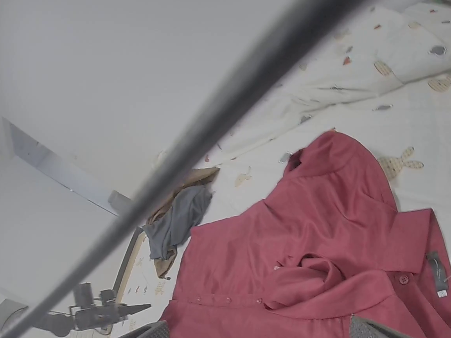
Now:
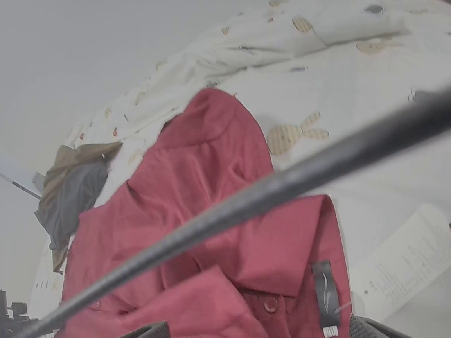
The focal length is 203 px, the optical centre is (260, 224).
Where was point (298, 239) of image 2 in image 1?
[417, 237]
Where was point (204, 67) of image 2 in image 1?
[298, 104]
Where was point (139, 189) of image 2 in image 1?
[277, 207]
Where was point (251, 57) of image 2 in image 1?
[341, 96]
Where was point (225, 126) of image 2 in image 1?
[347, 159]
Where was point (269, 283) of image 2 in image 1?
[402, 265]
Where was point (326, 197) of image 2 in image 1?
[431, 210]
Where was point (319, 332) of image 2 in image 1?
[435, 294]
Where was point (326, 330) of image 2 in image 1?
[439, 293]
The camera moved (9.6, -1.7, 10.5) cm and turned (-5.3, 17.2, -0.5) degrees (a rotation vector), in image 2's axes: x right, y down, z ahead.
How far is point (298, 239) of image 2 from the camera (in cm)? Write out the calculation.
In image 1: (417, 237)
Lens distortion: too large to triangulate
Depth by eye: about 16.4 cm
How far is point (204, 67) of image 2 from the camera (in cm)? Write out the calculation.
In image 1: (298, 104)
Lens distortion: too large to triangulate
Depth by eye: about 42.0 cm
